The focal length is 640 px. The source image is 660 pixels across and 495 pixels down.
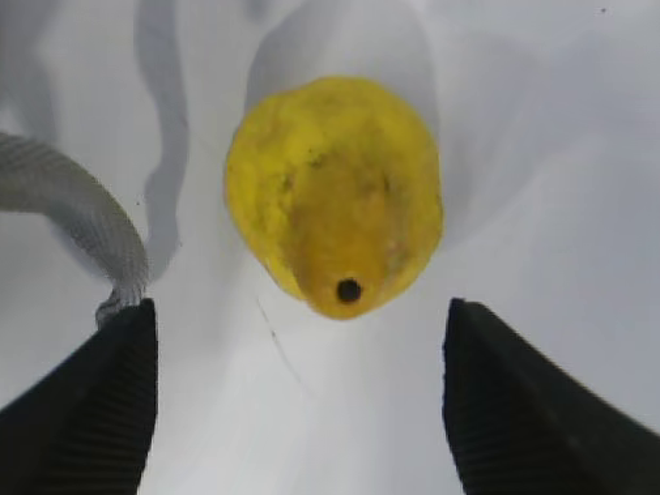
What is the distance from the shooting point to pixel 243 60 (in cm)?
28.7

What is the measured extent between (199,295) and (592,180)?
0.18 meters

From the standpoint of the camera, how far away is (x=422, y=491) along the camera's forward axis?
29.8 cm

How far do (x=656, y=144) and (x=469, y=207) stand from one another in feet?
0.28

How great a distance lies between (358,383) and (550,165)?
0.429ft

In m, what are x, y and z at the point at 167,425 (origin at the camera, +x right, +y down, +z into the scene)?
(-0.074, 0.081, 0.297)

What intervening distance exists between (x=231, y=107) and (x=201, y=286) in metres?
0.08

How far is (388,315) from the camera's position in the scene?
0.29 meters

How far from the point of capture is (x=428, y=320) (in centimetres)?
29.4

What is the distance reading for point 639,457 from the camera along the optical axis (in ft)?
0.24

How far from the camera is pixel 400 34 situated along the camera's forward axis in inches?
11.33

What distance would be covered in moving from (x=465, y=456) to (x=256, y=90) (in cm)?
21.3

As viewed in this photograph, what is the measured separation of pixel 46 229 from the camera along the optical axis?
0.29 m

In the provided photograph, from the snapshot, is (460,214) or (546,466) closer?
(546,466)

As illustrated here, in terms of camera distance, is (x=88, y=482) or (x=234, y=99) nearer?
(x=88, y=482)

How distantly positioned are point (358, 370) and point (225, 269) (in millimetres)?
76

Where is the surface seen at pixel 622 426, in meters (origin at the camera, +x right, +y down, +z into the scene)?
(0.036, 0.022, 0.082)

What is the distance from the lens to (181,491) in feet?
0.98

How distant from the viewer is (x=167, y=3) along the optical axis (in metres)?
0.28

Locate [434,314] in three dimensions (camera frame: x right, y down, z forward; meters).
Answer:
(0.047, 0.030, 0.294)
